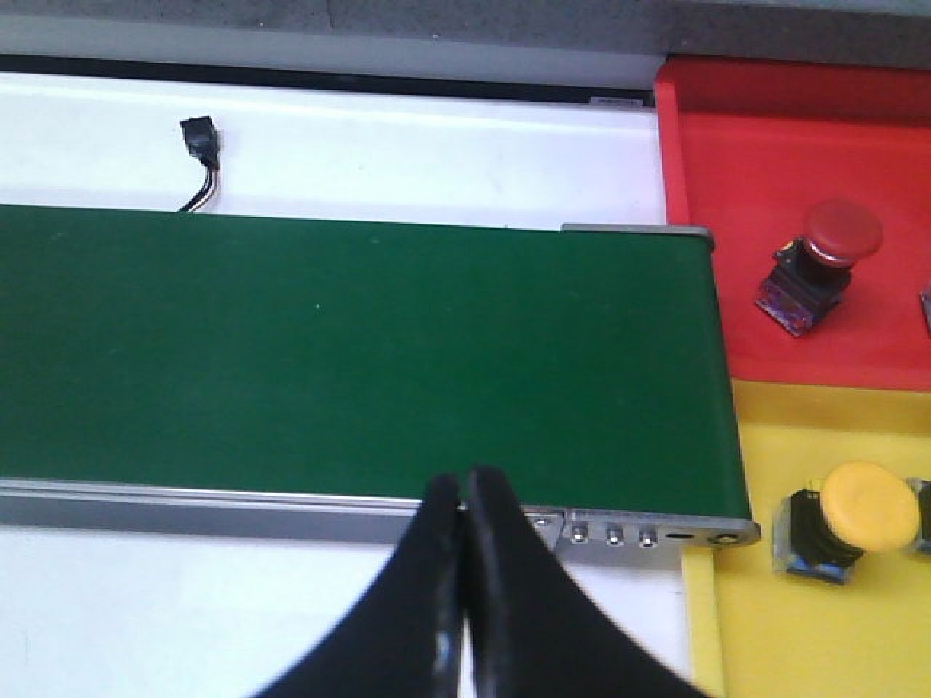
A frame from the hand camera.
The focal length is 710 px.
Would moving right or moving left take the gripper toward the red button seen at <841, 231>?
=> right
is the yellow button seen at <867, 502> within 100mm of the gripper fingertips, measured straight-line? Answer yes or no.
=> No.
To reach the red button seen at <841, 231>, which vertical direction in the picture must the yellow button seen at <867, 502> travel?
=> up
